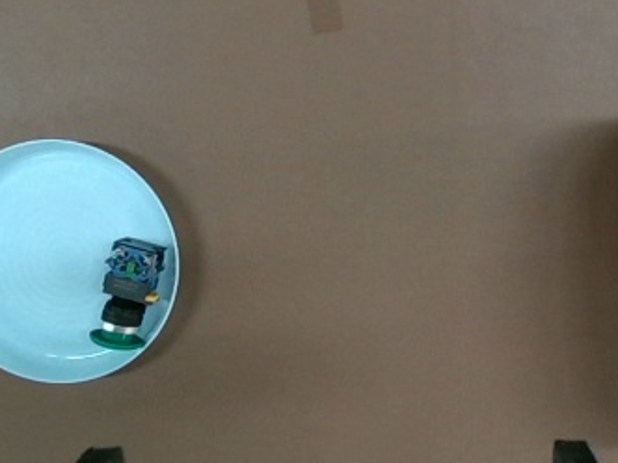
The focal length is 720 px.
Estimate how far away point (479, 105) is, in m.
0.538
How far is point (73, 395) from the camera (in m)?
0.563
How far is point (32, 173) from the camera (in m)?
0.546
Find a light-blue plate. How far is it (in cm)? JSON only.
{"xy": [30, 224], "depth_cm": 55.1}
